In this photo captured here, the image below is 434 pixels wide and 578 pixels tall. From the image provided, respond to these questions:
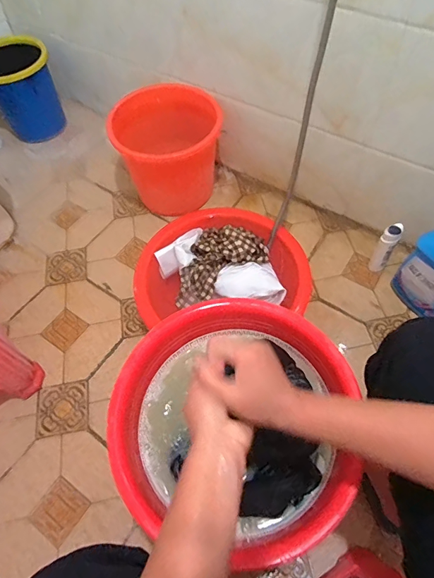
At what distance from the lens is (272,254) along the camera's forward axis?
105.7 centimetres

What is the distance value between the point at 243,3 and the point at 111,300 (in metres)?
0.812

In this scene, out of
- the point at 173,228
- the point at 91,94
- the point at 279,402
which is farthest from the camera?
the point at 91,94

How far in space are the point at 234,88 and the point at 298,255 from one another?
49.7 centimetres

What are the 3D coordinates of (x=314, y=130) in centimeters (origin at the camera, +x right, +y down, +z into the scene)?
(25.7, -42.1, 101.7)

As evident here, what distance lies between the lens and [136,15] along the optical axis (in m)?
1.062

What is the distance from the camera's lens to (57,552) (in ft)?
2.677

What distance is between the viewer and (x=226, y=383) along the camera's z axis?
0.432 m

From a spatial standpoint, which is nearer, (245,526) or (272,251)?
(245,526)

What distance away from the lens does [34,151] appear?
1.420 m

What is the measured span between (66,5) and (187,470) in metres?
1.376

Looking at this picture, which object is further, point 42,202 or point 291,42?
point 42,202

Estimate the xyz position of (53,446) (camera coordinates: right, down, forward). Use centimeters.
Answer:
(-36.3, 34.8, 91.4)

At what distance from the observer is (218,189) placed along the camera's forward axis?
127.2 centimetres

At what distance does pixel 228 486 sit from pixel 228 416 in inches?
2.83

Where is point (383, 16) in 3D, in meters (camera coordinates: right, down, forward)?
(0.325, -0.533, 0.737)

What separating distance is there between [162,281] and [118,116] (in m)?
0.455

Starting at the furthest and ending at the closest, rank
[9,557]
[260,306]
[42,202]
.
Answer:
[42,202], [9,557], [260,306]

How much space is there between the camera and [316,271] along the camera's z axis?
114.0 centimetres

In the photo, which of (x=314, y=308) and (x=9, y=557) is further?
(x=314, y=308)

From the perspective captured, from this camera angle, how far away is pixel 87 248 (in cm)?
120.4

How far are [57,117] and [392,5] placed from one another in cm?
117.0

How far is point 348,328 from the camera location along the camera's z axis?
3.410 feet
